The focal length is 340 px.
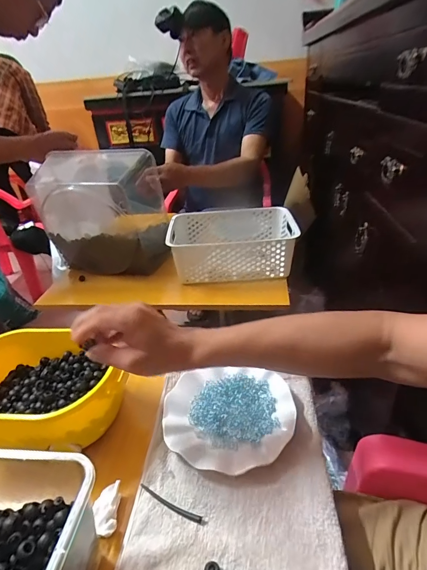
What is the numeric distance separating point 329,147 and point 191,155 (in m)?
0.596

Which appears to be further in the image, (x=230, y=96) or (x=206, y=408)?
(x=230, y=96)

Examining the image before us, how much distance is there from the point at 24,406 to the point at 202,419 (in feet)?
0.832

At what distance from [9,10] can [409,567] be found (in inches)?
50.69

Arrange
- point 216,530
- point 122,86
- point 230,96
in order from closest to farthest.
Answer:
point 216,530
point 230,96
point 122,86

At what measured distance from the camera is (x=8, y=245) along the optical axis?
1.587 metres

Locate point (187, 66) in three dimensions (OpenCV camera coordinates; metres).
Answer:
(-0.089, -0.742, 1.154)

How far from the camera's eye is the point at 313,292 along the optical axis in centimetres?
102.1

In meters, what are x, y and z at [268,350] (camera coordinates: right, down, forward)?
(0.066, 0.079, 0.406)

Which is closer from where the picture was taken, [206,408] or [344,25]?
[206,408]

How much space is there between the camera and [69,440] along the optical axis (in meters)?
0.435

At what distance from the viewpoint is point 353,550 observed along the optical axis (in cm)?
41.4

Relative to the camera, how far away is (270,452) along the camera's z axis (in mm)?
427

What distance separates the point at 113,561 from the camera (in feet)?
1.208

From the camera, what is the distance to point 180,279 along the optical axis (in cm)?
82.6

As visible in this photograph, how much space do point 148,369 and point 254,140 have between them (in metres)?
1.033

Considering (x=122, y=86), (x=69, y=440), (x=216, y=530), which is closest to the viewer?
(x=216, y=530)

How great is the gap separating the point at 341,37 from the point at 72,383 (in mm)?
1225

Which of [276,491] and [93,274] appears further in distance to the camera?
[93,274]

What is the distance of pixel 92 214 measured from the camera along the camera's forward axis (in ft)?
4.481

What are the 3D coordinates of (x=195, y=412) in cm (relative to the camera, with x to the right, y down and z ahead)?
(-2.7, 18.5, 49.4)

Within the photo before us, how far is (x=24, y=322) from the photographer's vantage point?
1.620m

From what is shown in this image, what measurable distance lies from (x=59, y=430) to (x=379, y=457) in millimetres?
407
